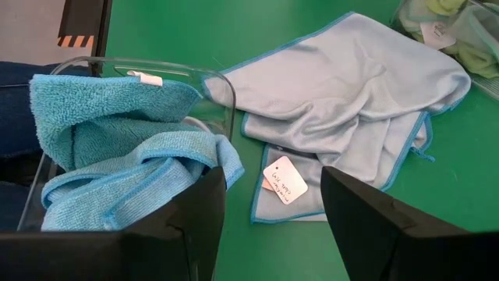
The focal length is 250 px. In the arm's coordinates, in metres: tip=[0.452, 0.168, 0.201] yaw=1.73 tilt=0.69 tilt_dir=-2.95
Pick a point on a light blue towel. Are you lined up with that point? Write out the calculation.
Light blue towel: at (99, 197)
Where the gripper would land, going straight down: (261, 211)
Error right in the image: about -0.131 m
Error up in the image: about 0.003 m
Image right, in the arm's axes = (cos(yaw), sin(yaw)) = (cos(1.73), sin(1.73)) = (-0.159, 0.987)
Image up, in the arm's axes = (-sin(yaw), cos(yaw)) = (-0.987, -0.159)
Move = error right * image right + error up * image up = -0.131 * (-0.159, 0.987) + 0.003 * (-0.987, -0.159) = (0.018, -0.130) m
Goal = tip + move = (0.452, 0.168) + (0.018, -0.130) = (0.470, 0.038) m
Distance to move = sqrt(0.018^2 + (-0.130)^2) = 0.131 m
Lined up (within 0.02 m)? 0.131 >= 0.02, so no
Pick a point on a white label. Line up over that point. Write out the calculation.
White label: at (281, 174)
Where the gripper would land, going straight down: (261, 211)
Error right in the image: about 0.025 m
Error up in the image: about 0.042 m
Image right, in the arm's axes = (cos(yaw), sin(yaw)) = (cos(1.73), sin(1.73)) = (-0.159, 0.987)
Image up, in the arm's axes = (-sin(yaw), cos(yaw)) = (-0.987, -0.159)
Move = error right * image right + error up * image up = 0.025 * (-0.159, 0.987) + 0.042 * (-0.987, -0.159) = (-0.045, 0.018) m
Goal = tip + move = (0.452, 0.168) + (-0.045, 0.018) = (0.407, 0.186) m
Distance to move = sqrt((-0.045)^2 + 0.018^2) = 0.048 m
Lined up before the move (within 0.02 m)? 0.048 >= 0.02, so no
